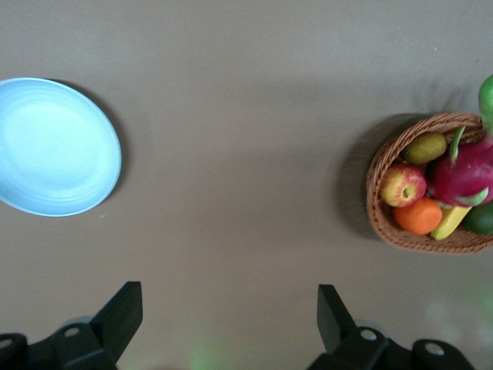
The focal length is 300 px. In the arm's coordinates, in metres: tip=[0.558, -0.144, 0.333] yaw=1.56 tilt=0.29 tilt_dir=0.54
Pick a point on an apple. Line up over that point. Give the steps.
Apple: at (403, 188)
Spot straight below the gripper: (208, 158)
Gap right in the image ~ 0.301 m
Gap up in the image ~ -0.050 m
Image right, in the arm's axes = (cos(yaw), sin(yaw)) = (cos(1.56), sin(1.56)) = (0.011, 1.000)
Image up, in the arm's axes = (-sin(yaw), cos(yaw)) = (-1.000, 0.011)
Move = gap right * image right + gap up * image up = 0.301 * (0.011, 1.000) + (-0.050) * (-1.000, 0.011) = (0.053, 0.300) m
Target = tip + move = (0.558, -0.144) + (0.053, 0.300) = (0.611, 0.156) m
Length of the move = sqrt(0.053**2 + 0.300**2) = 0.305 m
Lined up to begin with (within 0.02 m)? 0.305 >= 0.02, so no
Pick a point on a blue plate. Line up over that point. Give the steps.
Blue plate: at (60, 152)
Spot straight below the gripper: (208, 158)
Gap right in the image ~ -0.216 m
Gap up in the image ~ 0.026 m
Image right, in the arm's axes = (cos(yaw), sin(yaw)) = (cos(1.56), sin(1.56)) = (0.011, 1.000)
Image up, in the arm's axes = (-sin(yaw), cos(yaw)) = (-1.000, 0.011)
Move = gap right * image right + gap up * image up = -0.216 * (0.011, 1.000) + 0.026 * (-1.000, 0.011) = (-0.028, -0.216) m
Target = tip + move = (0.558, -0.144) + (-0.028, -0.216) = (0.530, -0.360) m
Length of the move = sqrt((-0.028)**2 + (-0.216)**2) = 0.218 m
Lined up to begin with (within 0.02 m)? 0.218 >= 0.02, so no
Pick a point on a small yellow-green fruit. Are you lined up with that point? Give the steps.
Small yellow-green fruit: at (428, 146)
Spot straight below the gripper: (208, 158)
Gap right in the image ~ 0.338 m
Gap up in the image ~ 0.016 m
Image right, in the arm's axes = (cos(yaw), sin(yaw)) = (cos(1.56), sin(1.56)) = (0.011, 1.000)
Image up, in the arm's axes = (-sin(yaw), cos(yaw)) = (-1.000, 0.011)
Move = gap right * image right + gap up * image up = 0.338 * (0.011, 1.000) + 0.016 * (-1.000, 0.011) = (-0.012, 0.338) m
Target = tip + move = (0.558, -0.144) + (-0.012, 0.338) = (0.546, 0.194) m
Length of the move = sqrt((-0.012)**2 + 0.338**2) = 0.338 m
Lined up (within 0.02 m)? 0.338 >= 0.02, so no
